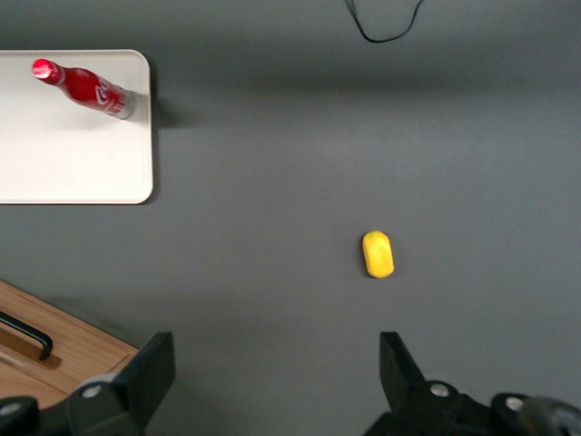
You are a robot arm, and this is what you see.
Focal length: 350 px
> Along whichever side is longest, how long is the bottle at pixel 82,85?
17.1 cm.
> Check whether the bottle at pixel 82,85 measures more than 10 cm from side to side.
No.
> Distance between the bottle at pixel 82,85 and the tray at pixel 67,153 please
19.2 cm.
